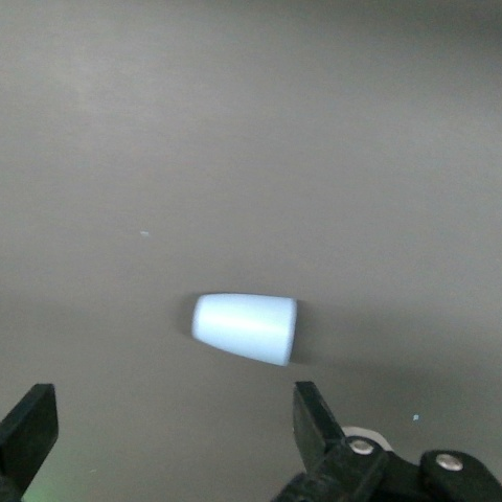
Query: How big is the sideways gap from the hand to the cup located at (247, 327), and which way (cm)? Just the number. Count right as positive.
Result: +5.9
Query: How far forward of the tool tip is the cup located at (247, 327), along the tool axis (cm)? Just the number.
Result: 27.6
